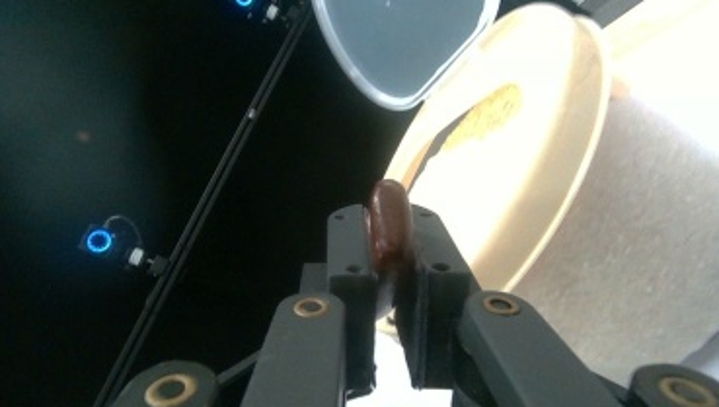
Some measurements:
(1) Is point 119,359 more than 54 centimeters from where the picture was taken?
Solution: Yes.
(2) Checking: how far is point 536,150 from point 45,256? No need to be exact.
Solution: 122 centimeters.
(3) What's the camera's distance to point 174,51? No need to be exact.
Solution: 124 centimeters.
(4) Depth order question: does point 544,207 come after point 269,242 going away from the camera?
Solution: No.
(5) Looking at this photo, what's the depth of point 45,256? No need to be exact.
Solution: 102 centimeters.
